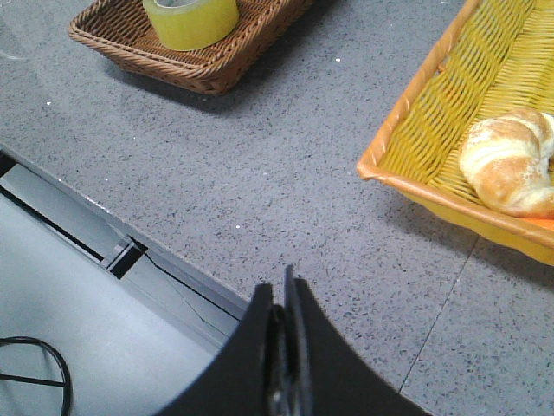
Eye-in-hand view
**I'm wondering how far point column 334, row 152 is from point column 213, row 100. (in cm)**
About 16.7 centimeters

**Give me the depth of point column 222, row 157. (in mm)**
About 437 millimeters

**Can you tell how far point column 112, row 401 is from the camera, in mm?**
About 1186 millimeters

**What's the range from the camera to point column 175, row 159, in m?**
About 0.448 meters

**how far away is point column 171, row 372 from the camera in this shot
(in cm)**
About 120.2 centimeters

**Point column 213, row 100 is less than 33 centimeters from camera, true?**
No

